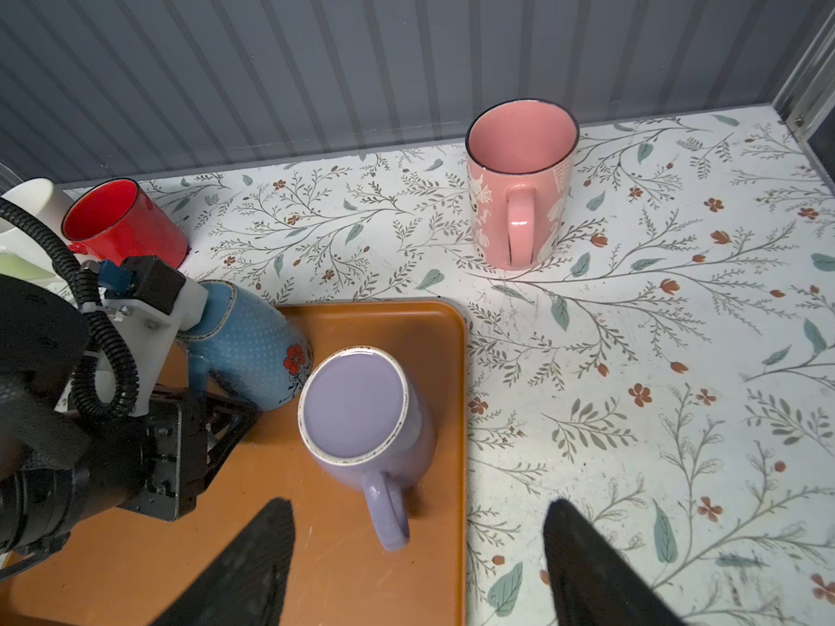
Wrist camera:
Q: Drag the red mug at column 115, row 225 horizontally toward the nearest side edge of the frame. Which of its sides is at the back, left or right? Answer in JSON.
A: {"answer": "right"}
Q: Tearing strips off a print of this image starting at its top, which of the pink mug at column 522, row 139 or the blue mug at column 247, row 348 is torn away first? Answer in JSON.
A: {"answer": "the pink mug"}
Q: If every pixel's x is replaced by the image width minus x, which side of the blue mug at column 247, row 348 does the red mug at column 115, row 225 land on, left or right? Answer in JSON.
A: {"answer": "right"}
Q: If a horizontal line swept down the image from its top edge, which would it touch first, the red mug at column 115, row 225 or the blue mug at column 247, row 348? Answer in JSON.
A: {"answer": "the red mug"}
Q: After mirroring the image left-to-right, would the blue mug at column 247, row 348 sit to the left or right of the pink mug at column 522, row 139? Answer in JSON.
A: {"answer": "right"}
